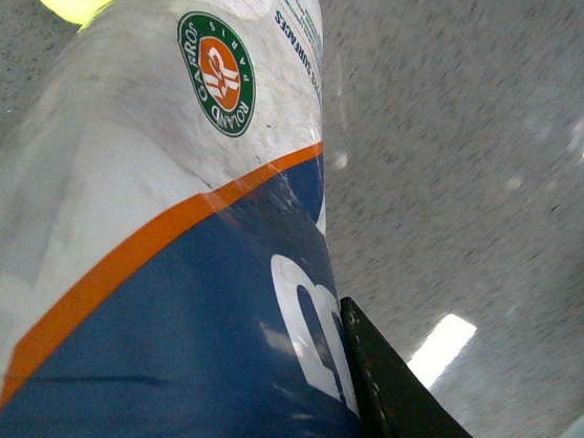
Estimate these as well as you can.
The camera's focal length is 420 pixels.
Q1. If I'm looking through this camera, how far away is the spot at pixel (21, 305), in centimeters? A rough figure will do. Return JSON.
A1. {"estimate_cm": 6}

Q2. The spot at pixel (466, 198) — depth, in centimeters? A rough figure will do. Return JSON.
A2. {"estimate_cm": 30}

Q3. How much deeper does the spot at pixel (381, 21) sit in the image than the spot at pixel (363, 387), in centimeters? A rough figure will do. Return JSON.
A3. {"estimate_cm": 21}

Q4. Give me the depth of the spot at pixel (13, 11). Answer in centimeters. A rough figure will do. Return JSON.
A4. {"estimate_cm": 32}

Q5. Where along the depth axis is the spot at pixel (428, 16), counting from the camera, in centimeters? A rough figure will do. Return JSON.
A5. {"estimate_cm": 27}

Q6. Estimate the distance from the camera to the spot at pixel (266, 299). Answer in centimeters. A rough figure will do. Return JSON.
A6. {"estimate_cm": 7}

